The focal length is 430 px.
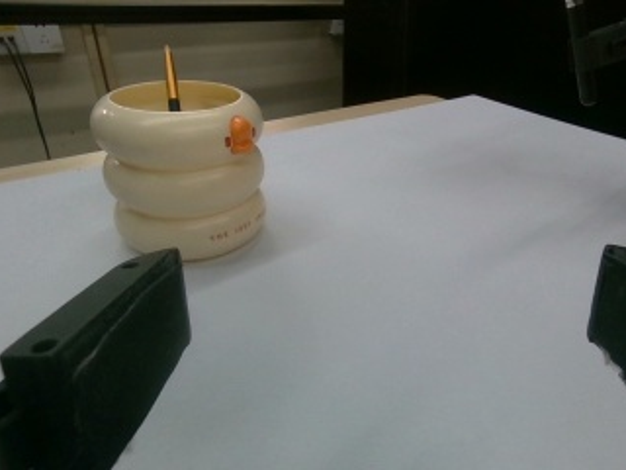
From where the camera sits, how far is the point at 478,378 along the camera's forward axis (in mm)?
213

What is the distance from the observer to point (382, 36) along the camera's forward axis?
142.9 cm

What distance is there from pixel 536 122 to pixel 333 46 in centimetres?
145.5

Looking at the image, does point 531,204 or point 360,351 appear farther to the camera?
point 531,204

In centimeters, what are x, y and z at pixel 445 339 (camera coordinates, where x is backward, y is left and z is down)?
(-23.5, -7.5, 5.9)

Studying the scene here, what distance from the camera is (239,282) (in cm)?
27.5

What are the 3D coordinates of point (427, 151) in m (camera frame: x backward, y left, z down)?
(-0.480, -0.132, -0.096)

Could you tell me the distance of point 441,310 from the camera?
256mm

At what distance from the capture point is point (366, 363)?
222 mm

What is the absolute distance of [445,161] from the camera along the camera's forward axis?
45.6cm

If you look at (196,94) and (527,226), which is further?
(527,226)

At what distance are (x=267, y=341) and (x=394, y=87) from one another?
148.9 centimetres

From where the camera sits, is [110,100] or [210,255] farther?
[210,255]

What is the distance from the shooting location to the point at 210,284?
274 mm

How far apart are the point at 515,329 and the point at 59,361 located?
0.24m

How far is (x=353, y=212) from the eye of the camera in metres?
0.36

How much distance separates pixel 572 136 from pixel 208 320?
1.739 ft
